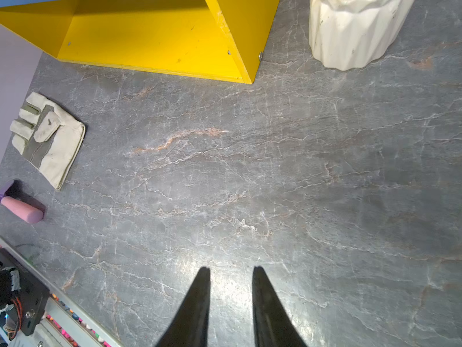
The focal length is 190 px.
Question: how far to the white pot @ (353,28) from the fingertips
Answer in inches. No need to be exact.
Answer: 9

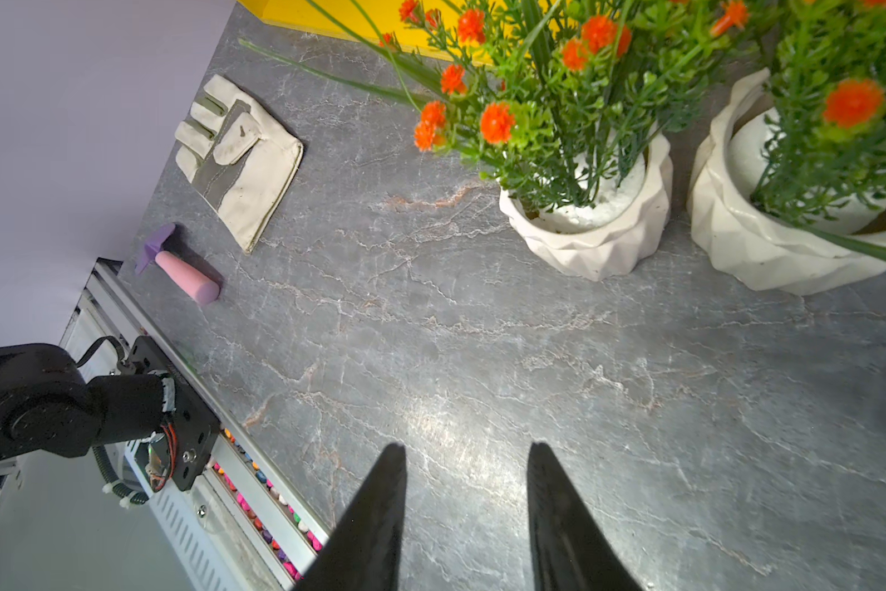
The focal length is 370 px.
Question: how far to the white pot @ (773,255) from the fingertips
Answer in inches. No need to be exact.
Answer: 6

